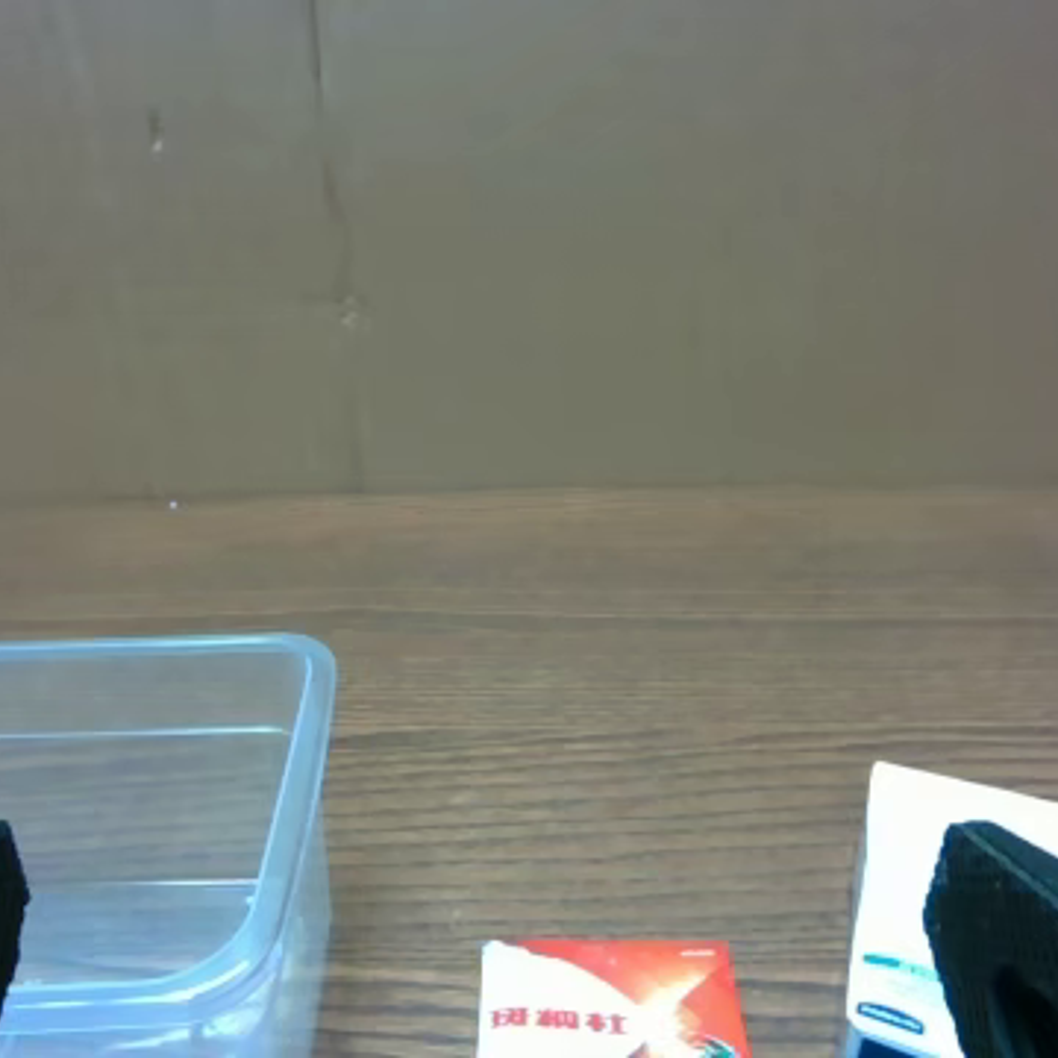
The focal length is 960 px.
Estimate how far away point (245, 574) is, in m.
0.548
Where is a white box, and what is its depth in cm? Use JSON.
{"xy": [924, 803], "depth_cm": 30.2}
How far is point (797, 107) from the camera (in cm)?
51.8
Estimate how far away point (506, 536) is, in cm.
57.2
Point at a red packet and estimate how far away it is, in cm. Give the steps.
Position in the image: (583, 997)
Edges: (483, 999), (736, 999)
Span in pixels = 736 - 483 = 253 px
Actual span: about 6.7 cm
Depth = focal length * actual span / span in pixels = 960 * 6.7 / 253 = 25.4 cm
